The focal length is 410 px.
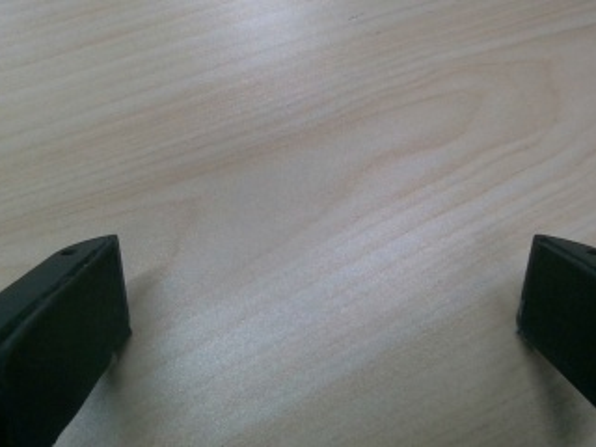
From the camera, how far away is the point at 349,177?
14.2 centimetres

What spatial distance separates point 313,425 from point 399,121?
0.356 ft

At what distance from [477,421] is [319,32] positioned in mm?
154

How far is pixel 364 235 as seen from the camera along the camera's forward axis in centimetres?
13.3

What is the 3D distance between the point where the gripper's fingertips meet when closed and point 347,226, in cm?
2.4

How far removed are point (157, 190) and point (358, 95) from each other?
0.08 metres

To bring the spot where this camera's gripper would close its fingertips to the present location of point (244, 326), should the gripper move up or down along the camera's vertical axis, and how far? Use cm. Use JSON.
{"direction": "down", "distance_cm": 2.3}

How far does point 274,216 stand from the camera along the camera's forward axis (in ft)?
0.44

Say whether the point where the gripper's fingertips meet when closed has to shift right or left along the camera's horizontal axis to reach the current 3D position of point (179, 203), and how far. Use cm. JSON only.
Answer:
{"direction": "left", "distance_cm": 4.5}

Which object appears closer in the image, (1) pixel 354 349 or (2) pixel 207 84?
(1) pixel 354 349

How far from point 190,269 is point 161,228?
1.8 cm

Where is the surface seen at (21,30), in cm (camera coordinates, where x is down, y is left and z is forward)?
(-8.0, 11.5, 16.2)

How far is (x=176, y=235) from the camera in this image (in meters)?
0.13

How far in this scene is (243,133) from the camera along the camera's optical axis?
147 mm

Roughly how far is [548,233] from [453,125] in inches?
1.98

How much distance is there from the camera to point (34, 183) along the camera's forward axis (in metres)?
0.13

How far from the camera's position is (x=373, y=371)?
0.12 meters

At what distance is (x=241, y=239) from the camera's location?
5.13 inches

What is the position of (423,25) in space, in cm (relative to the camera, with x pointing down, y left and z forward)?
(-8.7, -5.5, 17.8)

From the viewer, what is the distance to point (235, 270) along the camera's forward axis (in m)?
0.13

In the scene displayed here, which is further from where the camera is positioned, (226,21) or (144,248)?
(226,21)

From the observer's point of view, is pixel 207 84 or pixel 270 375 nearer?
pixel 270 375

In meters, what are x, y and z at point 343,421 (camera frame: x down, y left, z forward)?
(0.054, -0.012, 0.111)

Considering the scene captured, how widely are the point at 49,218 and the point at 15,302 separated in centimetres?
7.6

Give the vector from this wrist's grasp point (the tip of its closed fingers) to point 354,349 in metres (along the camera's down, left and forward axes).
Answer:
(0.029, -0.012, 0.005)
